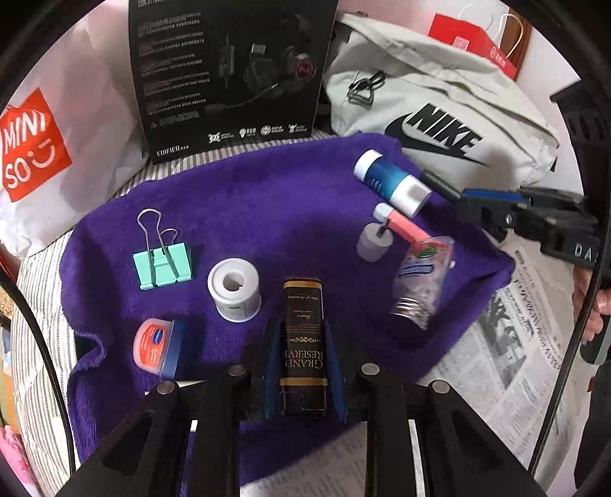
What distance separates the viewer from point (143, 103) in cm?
15.4

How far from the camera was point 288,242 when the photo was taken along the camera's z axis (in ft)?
0.590

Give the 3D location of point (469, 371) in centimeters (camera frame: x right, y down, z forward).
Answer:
(13.8, 8.7, 14.1)

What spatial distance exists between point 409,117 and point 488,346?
26.3 centimetres

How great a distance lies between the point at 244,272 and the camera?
0.423 feet

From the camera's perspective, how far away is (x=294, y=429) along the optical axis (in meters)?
0.110

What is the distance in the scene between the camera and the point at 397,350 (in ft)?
0.466

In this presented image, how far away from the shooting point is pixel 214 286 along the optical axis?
12.3 cm

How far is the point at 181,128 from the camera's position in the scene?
202 mm

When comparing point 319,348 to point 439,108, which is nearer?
point 319,348

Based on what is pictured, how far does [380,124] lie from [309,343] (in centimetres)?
26.8

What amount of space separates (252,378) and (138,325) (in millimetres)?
109

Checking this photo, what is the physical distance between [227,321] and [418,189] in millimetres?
194

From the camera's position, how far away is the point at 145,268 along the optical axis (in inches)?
5.42

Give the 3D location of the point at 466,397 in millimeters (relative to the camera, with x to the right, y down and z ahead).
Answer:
(130, 105, 129)

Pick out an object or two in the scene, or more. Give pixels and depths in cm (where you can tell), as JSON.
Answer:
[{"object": "white tape roll", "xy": [234, 288], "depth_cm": 13.0}, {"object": "clear plastic bottle", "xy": [421, 277]}, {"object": "mint binder clip", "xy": [163, 265], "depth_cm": 14.2}, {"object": "purple towel", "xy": [267, 214], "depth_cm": 19.3}, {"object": "vaseline jar", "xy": [155, 346], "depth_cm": 10.7}, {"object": "slim black box", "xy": [304, 337], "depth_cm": 11.4}]

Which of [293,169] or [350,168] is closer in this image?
[293,169]

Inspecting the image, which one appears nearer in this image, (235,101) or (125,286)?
(125,286)
